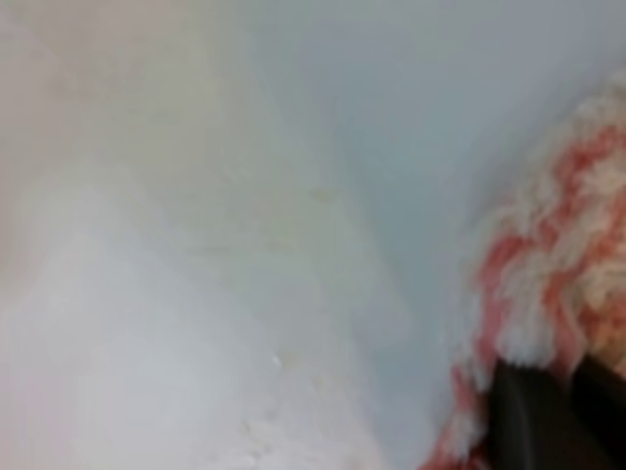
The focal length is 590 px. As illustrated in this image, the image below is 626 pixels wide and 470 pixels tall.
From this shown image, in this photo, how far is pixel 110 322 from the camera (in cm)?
12.8

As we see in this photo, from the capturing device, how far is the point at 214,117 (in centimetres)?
10.7

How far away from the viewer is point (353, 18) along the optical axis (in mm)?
97

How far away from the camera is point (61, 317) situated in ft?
0.43

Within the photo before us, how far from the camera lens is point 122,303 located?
12.6cm

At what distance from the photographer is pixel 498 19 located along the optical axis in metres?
0.09

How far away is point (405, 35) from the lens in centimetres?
9.6

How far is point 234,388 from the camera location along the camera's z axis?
0.13m
